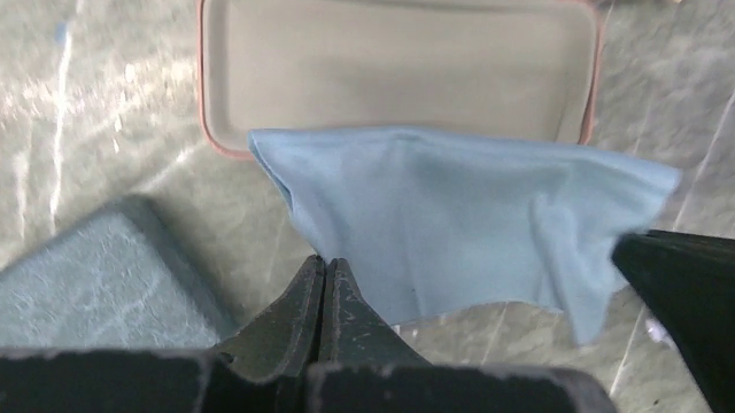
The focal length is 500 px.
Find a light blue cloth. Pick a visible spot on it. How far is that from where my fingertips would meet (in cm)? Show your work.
Where the fingertips would meet: at (329, 266), depth: about 14.9 cm
Light blue cloth: at (467, 221), depth: about 15.4 cm
Ahead = object depth - fingertip depth = 15.4 - 14.9 = 0.5 cm
Right of the fingertips: about 4.3 cm
Down from the fingertips: about -1.3 cm
Distance = sqrt(ahead^2 + right^2 + down^2) = sqrt(0.5^2 + 4.3^2 + (-1.3)^2) = 4.5 cm
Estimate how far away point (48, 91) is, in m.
0.189
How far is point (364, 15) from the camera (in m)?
0.193
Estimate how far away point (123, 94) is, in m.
0.194
